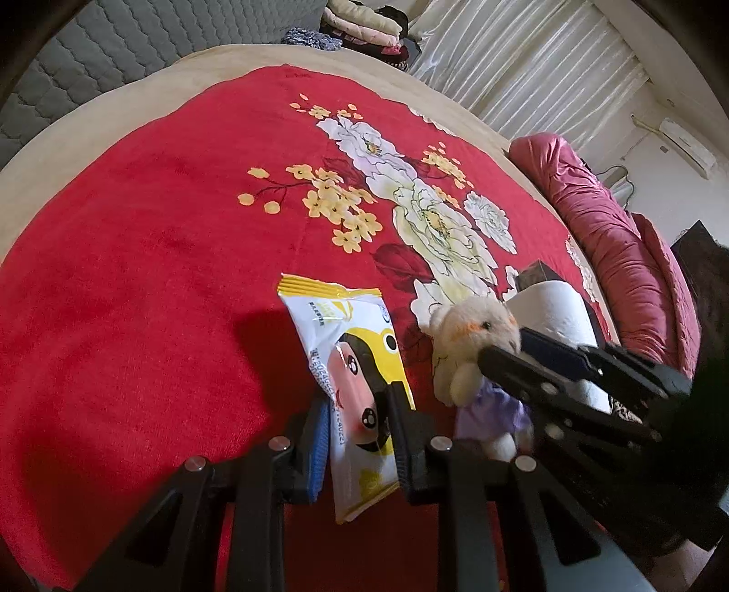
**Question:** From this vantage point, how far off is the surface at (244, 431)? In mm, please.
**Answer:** 109 millimetres

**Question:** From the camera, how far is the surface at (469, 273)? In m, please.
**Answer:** 0.268 metres

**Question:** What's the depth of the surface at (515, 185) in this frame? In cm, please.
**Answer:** 56.1 centimetres

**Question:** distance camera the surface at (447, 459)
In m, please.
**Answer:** 0.070 metres

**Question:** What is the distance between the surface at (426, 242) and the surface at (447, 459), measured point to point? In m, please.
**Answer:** 0.223 metres

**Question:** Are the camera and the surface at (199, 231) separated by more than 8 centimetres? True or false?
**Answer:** true

